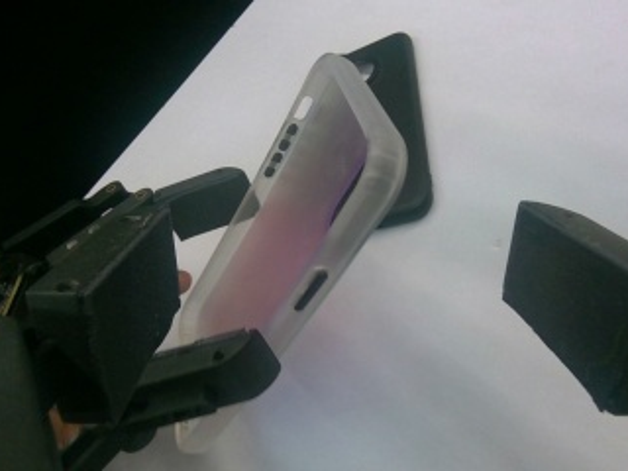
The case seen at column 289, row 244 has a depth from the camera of 0.146 m.
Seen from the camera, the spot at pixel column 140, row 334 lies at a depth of 0.079 m.
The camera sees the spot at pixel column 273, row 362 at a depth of 0.126 m.
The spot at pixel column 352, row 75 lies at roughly 0.140 m from the camera.
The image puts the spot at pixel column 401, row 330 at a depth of 0.214 m.
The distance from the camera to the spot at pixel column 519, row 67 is 0.261 m.
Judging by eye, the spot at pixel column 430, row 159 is 0.259 m from the camera.
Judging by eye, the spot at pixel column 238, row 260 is 0.189 m from the camera.
